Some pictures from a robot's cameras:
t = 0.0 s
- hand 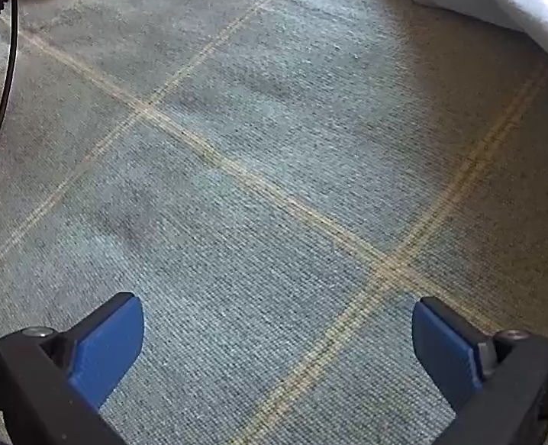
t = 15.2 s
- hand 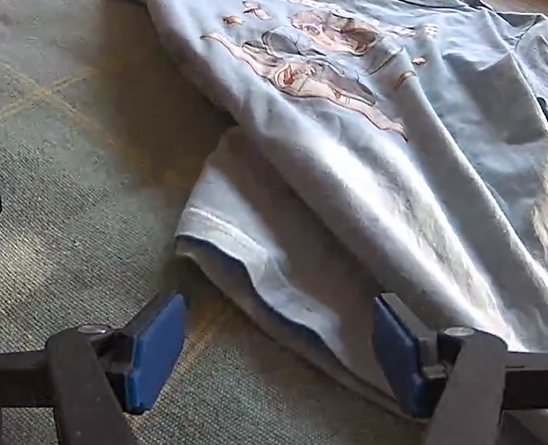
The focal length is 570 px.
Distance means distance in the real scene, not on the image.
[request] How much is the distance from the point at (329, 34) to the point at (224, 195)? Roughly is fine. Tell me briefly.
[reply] 0.21 meters
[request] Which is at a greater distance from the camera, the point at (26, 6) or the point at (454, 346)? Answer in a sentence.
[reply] The point at (26, 6) is the more distant one.
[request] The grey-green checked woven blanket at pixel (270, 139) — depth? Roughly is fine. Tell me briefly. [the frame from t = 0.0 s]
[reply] Depth: 0.24 meters.
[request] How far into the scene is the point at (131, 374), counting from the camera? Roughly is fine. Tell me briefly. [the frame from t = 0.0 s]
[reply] Around 0.20 meters.
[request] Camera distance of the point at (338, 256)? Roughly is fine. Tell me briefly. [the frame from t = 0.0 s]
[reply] Maybe 0.20 meters.
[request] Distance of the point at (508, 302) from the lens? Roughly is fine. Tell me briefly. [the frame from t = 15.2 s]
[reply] Roughly 0.23 meters from the viewpoint.
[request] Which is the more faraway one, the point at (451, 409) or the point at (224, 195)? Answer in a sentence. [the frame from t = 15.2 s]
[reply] It's the point at (224, 195).
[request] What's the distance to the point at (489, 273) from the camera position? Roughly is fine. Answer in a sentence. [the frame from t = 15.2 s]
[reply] It's 0.24 meters away.
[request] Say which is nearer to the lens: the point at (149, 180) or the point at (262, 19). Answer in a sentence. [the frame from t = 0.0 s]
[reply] Pretty sure it's the point at (149, 180).
